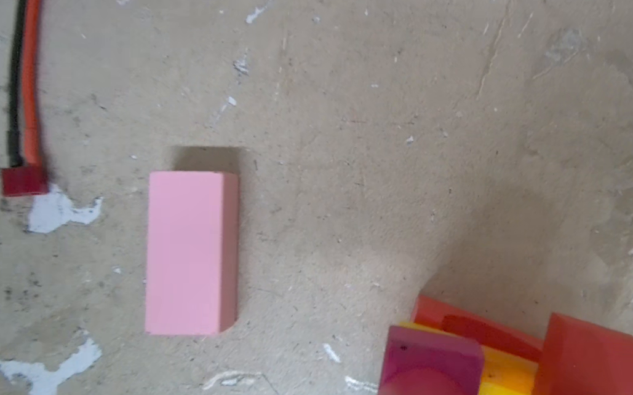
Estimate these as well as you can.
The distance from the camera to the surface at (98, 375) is 8.1 inches.
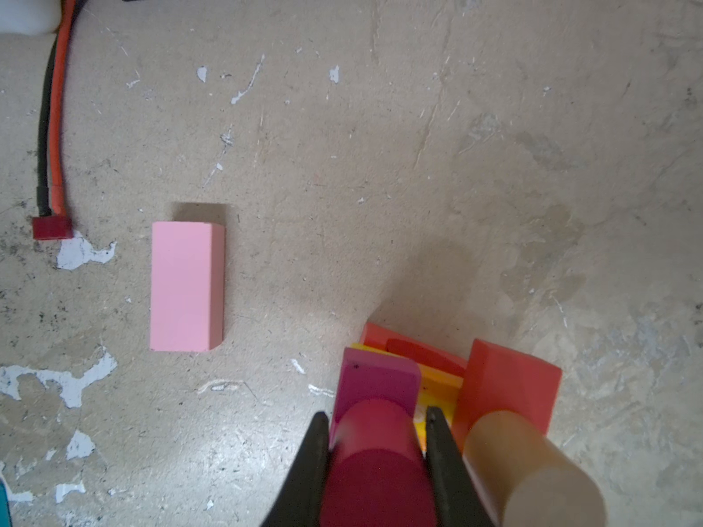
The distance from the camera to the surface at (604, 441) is 6.4 inches.
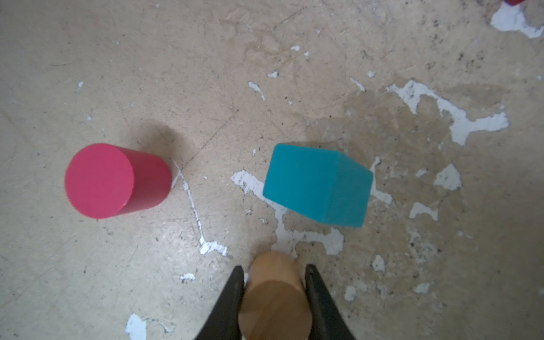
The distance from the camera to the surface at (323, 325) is 2.4 inches.
